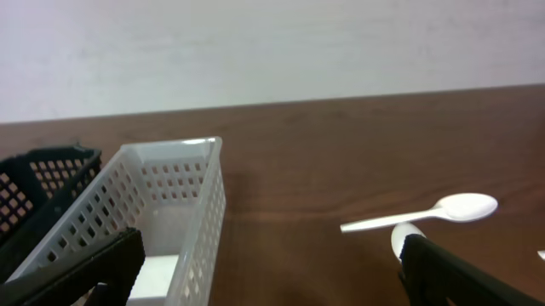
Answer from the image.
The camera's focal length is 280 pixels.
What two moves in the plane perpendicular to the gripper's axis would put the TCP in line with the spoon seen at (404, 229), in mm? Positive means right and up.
[141, -125]
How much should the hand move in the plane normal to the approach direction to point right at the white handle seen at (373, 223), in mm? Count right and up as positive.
[113, -128]
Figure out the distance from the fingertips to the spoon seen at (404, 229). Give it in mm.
248
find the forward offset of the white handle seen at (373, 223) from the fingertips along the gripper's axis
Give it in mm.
174
